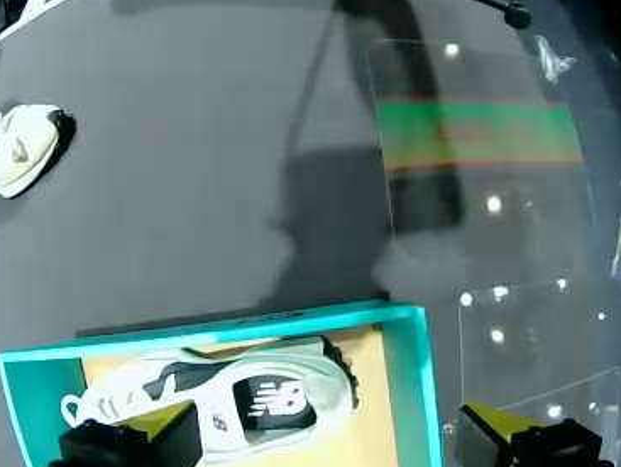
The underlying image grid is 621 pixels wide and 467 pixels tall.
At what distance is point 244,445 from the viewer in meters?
0.239

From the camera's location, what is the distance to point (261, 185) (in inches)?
15.05

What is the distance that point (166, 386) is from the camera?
27.0 centimetres

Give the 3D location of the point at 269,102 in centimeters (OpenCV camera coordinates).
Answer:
(-4.9, -15.4, 39.9)

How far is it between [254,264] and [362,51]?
29.2cm

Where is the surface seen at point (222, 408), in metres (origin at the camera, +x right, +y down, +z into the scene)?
(-0.070, 0.131, 0.246)

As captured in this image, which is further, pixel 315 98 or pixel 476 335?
pixel 315 98

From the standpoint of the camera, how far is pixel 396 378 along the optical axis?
0.304 m

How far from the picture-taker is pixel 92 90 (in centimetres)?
41.3

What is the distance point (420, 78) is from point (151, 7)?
1.366 ft

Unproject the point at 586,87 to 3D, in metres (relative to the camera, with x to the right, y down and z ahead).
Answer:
(0.419, -0.251, 0.406)

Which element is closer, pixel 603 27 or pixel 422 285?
pixel 422 285

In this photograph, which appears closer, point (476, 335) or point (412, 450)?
point (412, 450)

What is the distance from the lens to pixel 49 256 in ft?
1.235

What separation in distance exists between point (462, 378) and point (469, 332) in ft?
0.171

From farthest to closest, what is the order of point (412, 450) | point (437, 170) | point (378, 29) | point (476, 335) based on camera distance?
1. point (378, 29)
2. point (437, 170)
3. point (476, 335)
4. point (412, 450)

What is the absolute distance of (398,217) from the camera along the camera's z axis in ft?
1.229

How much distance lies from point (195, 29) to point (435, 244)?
1.387 ft

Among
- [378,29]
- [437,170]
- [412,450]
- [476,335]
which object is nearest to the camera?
[412,450]

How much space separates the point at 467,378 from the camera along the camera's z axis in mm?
345

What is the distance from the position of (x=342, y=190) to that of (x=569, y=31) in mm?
513

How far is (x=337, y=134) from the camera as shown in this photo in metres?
0.390

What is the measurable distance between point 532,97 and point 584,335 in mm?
330
